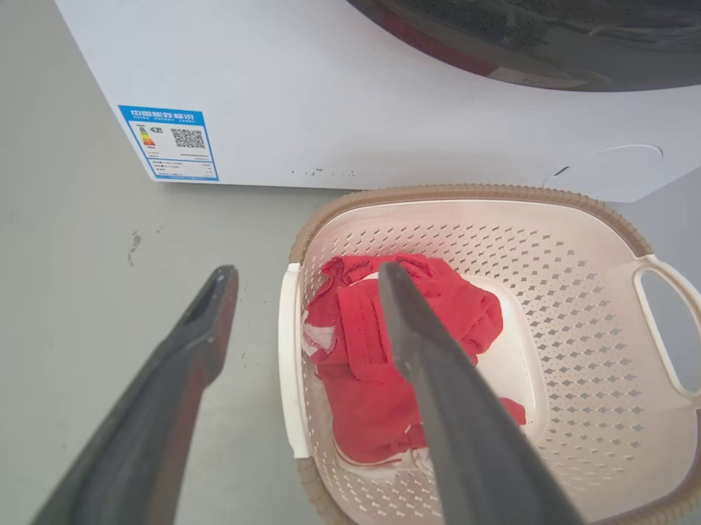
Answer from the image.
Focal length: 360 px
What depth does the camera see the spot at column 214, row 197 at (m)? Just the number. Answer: 0.422
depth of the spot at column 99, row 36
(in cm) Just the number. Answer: 21.7
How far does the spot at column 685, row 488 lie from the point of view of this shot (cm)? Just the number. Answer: 24.1
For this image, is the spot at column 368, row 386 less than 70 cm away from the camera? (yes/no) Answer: yes
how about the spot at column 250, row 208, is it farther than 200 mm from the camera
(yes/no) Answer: yes
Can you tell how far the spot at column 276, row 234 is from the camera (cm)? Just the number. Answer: 41.8
